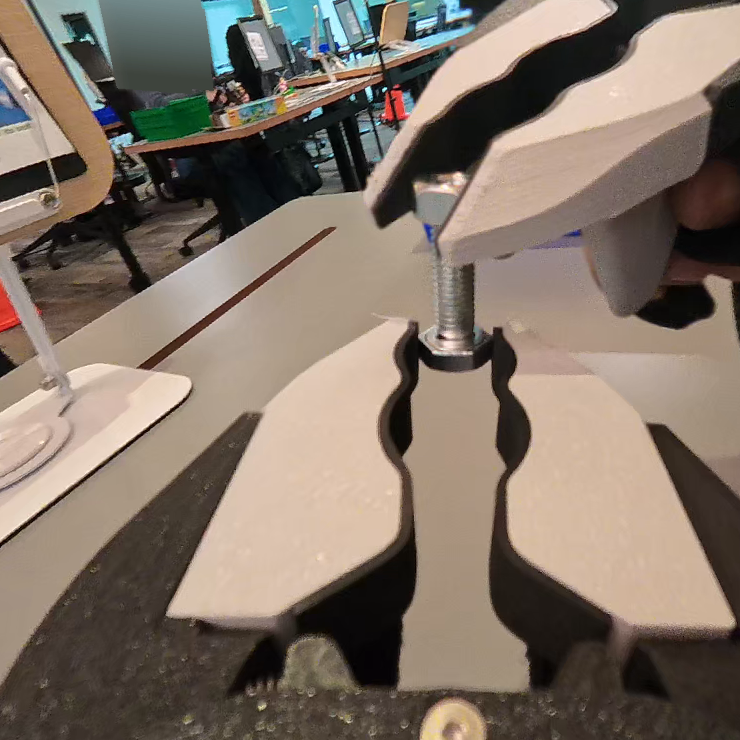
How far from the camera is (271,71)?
343.0 cm

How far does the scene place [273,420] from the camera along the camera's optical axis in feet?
0.317

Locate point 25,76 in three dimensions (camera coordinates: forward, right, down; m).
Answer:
(0.405, -0.221, -0.197)

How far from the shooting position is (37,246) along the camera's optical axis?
4.592m

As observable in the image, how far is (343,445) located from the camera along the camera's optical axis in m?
0.089

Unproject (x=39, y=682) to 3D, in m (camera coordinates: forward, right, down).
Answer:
(0.063, -0.033, 0.033)

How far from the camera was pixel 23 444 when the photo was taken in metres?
0.437

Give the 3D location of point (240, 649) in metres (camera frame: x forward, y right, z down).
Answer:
(0.063, -0.013, 0.031)

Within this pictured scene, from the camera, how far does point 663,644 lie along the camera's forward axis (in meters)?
0.057

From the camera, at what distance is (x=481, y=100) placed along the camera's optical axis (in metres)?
0.119

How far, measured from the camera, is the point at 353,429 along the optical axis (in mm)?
93

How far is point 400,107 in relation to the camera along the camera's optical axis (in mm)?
4477
